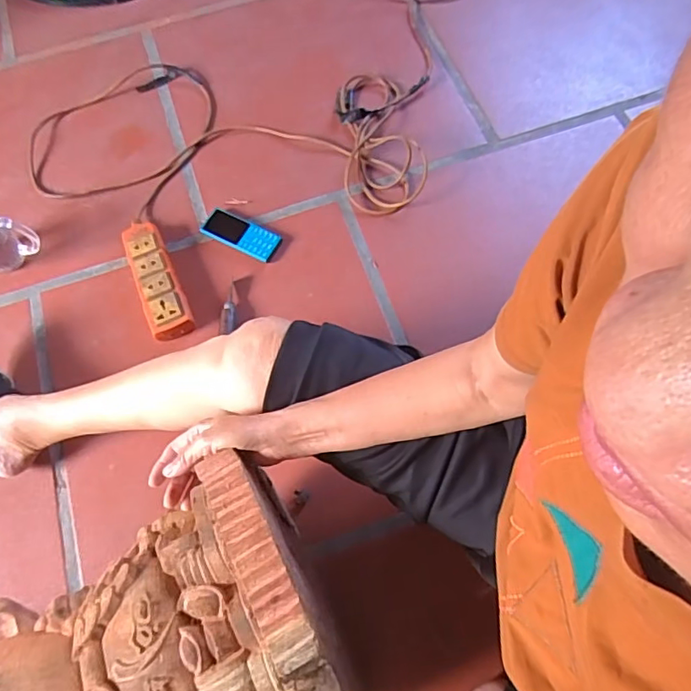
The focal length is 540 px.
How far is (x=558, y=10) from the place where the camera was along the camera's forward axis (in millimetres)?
1051

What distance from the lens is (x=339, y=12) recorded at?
1.061m

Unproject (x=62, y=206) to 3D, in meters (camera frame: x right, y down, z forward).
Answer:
(-0.477, -0.235, 0.908)

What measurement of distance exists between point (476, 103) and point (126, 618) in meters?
0.942

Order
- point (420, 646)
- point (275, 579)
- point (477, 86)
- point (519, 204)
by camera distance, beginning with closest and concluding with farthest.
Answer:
point (275, 579) < point (420, 646) < point (519, 204) < point (477, 86)

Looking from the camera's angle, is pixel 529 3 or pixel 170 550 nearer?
pixel 170 550

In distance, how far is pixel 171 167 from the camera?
3.087 feet

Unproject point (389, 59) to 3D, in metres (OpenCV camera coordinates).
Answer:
(0.085, -0.548, 1.029)

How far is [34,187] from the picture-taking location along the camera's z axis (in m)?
0.923

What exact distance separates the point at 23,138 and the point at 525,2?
99.1 cm

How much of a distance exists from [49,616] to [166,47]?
3.223ft

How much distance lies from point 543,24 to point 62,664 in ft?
4.074

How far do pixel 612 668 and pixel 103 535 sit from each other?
64.8 centimetres

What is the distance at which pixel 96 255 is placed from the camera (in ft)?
2.907

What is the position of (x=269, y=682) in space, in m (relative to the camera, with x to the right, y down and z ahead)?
(-0.066, 0.290, 0.461)

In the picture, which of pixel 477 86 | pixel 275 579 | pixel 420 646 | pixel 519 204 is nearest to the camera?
pixel 275 579

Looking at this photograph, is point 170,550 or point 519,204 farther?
point 519,204

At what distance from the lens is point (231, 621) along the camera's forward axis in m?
0.484

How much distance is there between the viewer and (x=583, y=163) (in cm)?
90.4

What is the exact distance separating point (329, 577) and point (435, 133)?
0.733 meters

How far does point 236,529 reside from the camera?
50.1 cm

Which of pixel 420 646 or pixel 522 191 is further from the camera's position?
pixel 522 191

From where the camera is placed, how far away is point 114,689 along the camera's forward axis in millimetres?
474
